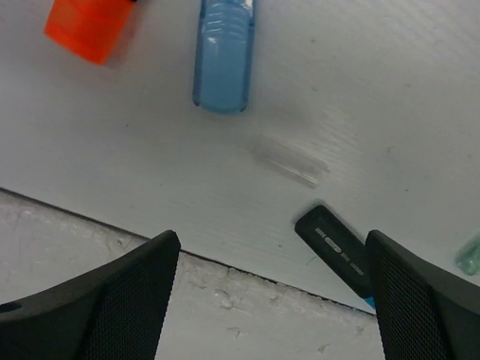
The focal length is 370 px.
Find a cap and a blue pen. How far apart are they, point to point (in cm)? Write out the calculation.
Cap: pixel (95, 0), depth ≈ 14.9 cm
Blue pen: pixel (225, 41), depth ≈ 16.3 cm
Gap in the image plane ≈ 5.2 cm
Depth gap = 16.3 - 14.9 = 1.4 cm
Distance = √(gap in the image plane² + depth gap²) = √(5.2² + 1.4²) = 5.4 cm
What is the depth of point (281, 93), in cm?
19.0
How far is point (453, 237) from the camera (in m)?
0.248
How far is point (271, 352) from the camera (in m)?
0.278
